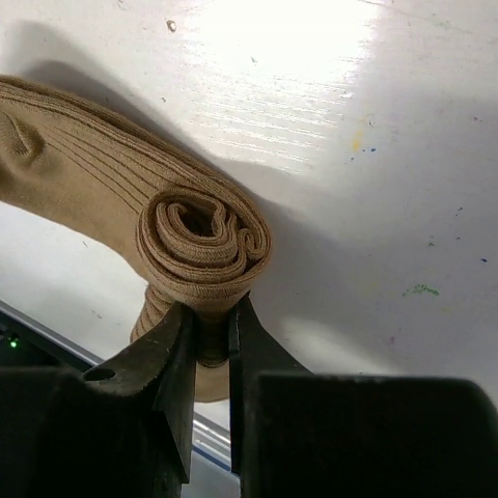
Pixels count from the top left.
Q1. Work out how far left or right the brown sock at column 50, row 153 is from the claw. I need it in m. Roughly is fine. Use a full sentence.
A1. The TCP must translate sideways to align with the brown sock at column 50, row 153, by 0.06 m left.

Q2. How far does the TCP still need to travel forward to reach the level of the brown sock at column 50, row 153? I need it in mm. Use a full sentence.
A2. The axial distance from the jaws to the brown sock at column 50, row 153 is 43 mm.

